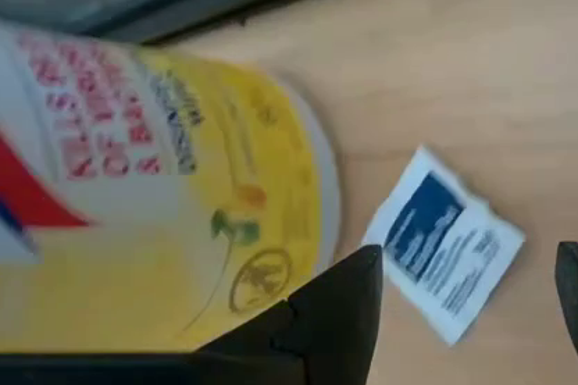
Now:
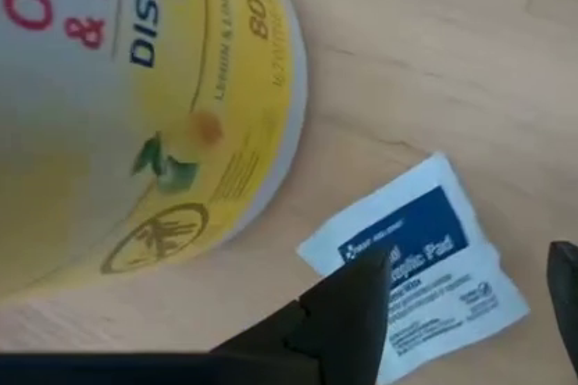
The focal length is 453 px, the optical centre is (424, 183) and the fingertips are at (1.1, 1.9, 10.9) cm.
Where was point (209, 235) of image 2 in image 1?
[299, 269]
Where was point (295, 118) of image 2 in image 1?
[326, 166]
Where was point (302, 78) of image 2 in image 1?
[320, 137]
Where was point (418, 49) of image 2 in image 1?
[384, 76]
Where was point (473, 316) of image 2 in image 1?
[488, 260]
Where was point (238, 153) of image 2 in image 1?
[287, 204]
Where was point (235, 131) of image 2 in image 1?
[277, 190]
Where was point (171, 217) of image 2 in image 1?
[260, 261]
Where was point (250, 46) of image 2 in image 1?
[265, 132]
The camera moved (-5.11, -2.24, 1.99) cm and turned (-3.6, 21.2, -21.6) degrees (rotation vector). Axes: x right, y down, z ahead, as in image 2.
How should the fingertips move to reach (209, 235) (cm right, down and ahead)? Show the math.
Same point in image 1: (299, 269)
Lens distortion: small
Without the rotation = (299, 269) rotated by (3.6, -21.2, 21.6) degrees = (69, 157)
Parallax in x = 69 − 209 = -140 px
Pixels from centre = 69 − 424 = -355 px
Depth = (focal length × move right − pixels from centre × move ahead) ÷ parallax = (453 × (-5.11) − (-355) × 1.99) ÷ (-140) = (-2314.83 − (-706.45)) ÷ (-140) = -1608.38 ÷ (-140) = 11.5 cm
Right of the camera = (x − centre x) × depth ÷ focal length = (209 − 424) × 11.5 ÷ 453 = -5.5 cm
Down from the camera = (y − centre y) × depth ÷ focal length = (235 − 183) × 11.5 ÷ 453 = 1.3 cm
Offset = (right, down, depth) − fingertips = (-5.5, 1.3, 11.5) − (1.1, 1.9, 10.9) = (-6.6, -0.6, 0.6) cm
If I closed now, would that point be between the fingertips? no
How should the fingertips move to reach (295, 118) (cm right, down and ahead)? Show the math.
Same point in image 1: (326, 166)
Lens distortion: small
Without the rotation = (326, 166) rotated by (3.6, -21.2, 21.6) degrees = (151, 56)
Parallax in x = 151 − 295 = -144 px
Pixels from centre = 151 − 424 = -273 px
Depth = (focal length × move right − pixels from centre × move ahead) ÷ parallax = (453 × (-5.11) − (-273) × 1.99) ÷ (-144) = (-2314.83 − (-543.27)) ÷ (-144) = -1771.56 ÷ (-144) = 12.3 cm
Right of the camera = (x − centre x) × depth ÷ focal length = (295 − 424) × 12.3 ÷ 453 = -3.5 cm
Down from the camera = (y − centre y) × depth ÷ focal length = (118 − 183) × 12.3 ÷ 453 = -1.8 cm
Offset = (right, down, depth) − fingertips = (-3.5, -1.8, 12.3) − (1.1, 1.9, 10.9) = (-4.6, -3.7, 1.4) cm
If I closed now, would that point be between the fingertips? no
